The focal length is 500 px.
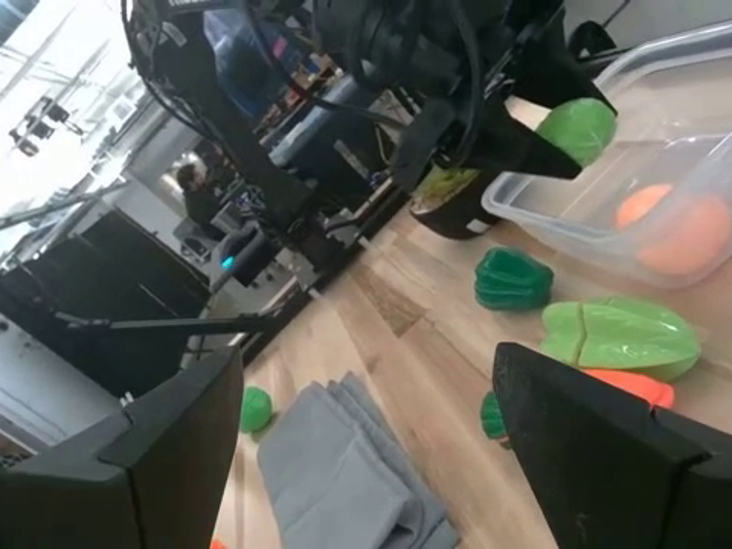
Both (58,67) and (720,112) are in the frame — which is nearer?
(720,112)

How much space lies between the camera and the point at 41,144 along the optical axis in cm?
385.4

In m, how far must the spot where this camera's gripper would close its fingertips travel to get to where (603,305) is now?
0.208

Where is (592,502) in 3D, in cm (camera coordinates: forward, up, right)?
(7.6, -3.4, 3.4)

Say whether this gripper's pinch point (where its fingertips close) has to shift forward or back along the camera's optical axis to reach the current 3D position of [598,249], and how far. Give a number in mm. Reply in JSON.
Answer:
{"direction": "forward", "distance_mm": 165}

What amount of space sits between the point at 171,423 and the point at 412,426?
33.3 centimetres

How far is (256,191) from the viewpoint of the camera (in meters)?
0.678

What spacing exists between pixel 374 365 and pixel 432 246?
6.74 inches

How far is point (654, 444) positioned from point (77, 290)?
515.3 cm

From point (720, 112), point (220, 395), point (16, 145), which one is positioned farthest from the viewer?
point (16, 145)

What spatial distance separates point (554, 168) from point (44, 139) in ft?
15.165

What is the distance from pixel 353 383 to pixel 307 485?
0.109m

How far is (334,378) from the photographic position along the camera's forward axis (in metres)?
0.523

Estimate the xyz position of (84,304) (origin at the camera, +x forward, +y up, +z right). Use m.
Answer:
(4.416, -0.280, -2.641)

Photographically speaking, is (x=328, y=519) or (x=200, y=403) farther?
(x=328, y=519)

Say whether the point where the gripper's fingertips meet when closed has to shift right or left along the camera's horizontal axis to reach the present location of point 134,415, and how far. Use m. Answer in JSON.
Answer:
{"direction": "left", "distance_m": 0.034}

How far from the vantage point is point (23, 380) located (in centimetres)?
339.5

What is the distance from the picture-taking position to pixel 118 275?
185.79 inches

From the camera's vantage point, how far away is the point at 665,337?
9.85 inches

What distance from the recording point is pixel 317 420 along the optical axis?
442mm

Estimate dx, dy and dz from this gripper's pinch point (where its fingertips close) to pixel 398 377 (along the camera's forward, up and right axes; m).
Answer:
(0.332, -0.072, 0.027)

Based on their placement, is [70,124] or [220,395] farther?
[70,124]

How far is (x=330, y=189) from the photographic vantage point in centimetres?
116.8

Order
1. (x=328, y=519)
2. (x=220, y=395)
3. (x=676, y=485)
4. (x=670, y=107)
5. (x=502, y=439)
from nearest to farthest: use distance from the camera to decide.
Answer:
(x=676, y=485), (x=220, y=395), (x=502, y=439), (x=328, y=519), (x=670, y=107)

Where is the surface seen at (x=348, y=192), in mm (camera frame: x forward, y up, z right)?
(1193, 195, -45)

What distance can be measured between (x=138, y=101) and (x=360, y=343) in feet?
14.478

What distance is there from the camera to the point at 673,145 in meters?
0.395
